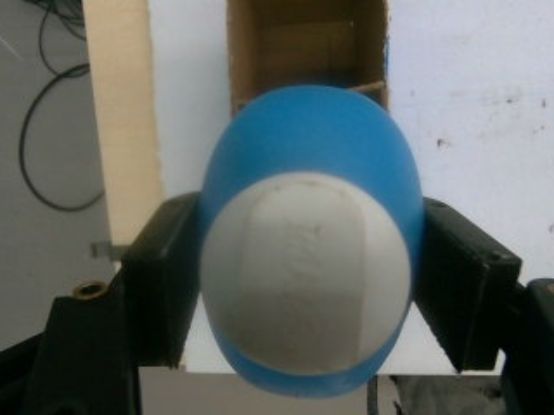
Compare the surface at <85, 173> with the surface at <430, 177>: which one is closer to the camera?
the surface at <430, 177>
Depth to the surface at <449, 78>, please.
about 38.0cm
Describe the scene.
Two black gripper fingers hold a blue container with a white cap over a white work surface. A cardboard box sits behind it, and a pale wooden strip runs along the left side of the surface. Black cables lie on the grey floor at the left.
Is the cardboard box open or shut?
The cardboard box is open.
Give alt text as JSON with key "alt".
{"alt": "A black gripper holding a blue container with a white cap above a white surface, with a cardboard box behind it"}
